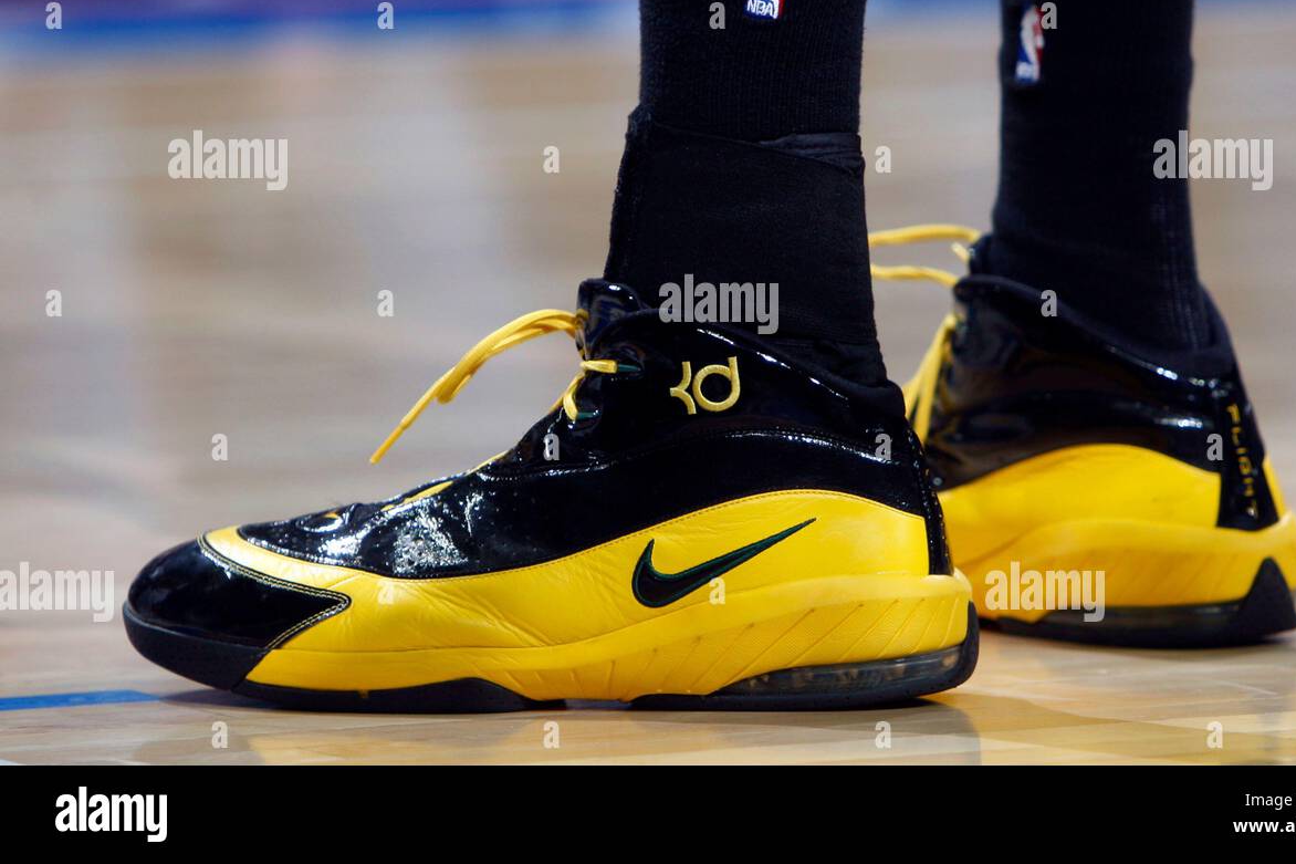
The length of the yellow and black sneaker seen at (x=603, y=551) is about 0.3 m.
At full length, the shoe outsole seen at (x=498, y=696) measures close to 0.3 m.
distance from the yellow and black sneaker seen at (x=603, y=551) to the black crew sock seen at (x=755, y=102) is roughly 0.2 m
